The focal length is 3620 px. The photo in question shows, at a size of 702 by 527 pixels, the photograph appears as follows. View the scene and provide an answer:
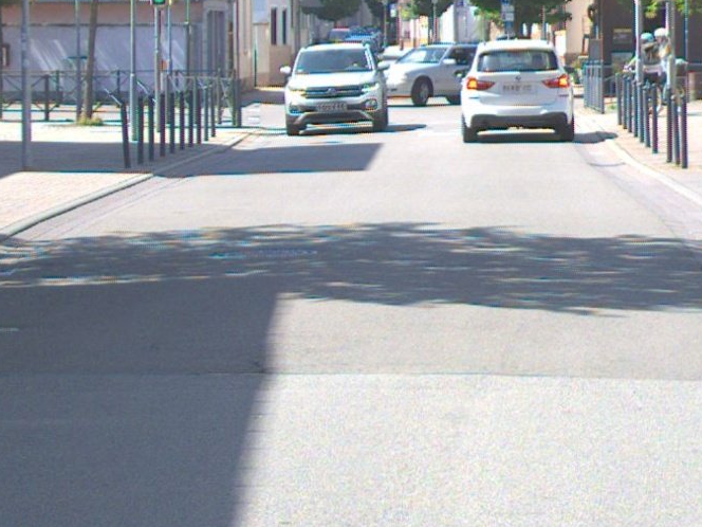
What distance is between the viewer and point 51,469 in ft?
46.6

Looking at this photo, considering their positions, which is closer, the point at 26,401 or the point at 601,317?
the point at 26,401

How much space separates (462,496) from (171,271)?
12281 mm

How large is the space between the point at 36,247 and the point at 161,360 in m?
9.98

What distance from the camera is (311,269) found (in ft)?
80.6

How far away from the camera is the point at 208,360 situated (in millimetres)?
18248

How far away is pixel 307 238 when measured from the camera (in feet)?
90.2

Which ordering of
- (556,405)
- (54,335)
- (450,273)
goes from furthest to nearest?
(450,273), (54,335), (556,405)

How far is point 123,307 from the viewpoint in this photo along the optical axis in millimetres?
21859

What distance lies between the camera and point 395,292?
878 inches

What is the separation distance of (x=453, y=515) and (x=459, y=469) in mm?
1261

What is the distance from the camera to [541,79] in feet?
186

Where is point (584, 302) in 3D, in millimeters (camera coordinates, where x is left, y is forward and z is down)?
(-1384, 21554, 232)

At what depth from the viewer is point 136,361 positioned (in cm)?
1842

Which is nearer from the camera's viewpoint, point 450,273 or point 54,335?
point 54,335

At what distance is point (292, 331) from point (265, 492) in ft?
21.2

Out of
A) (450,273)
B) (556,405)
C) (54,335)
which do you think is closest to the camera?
(556,405)

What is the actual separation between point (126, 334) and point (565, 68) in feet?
123

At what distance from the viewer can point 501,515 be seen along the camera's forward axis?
1236 cm

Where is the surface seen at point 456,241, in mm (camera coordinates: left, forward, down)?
(-777, 26824, -158)

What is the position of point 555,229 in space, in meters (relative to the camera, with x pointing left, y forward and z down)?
(-1.59, 28.02, -0.26)

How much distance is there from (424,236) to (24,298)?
4.89 m
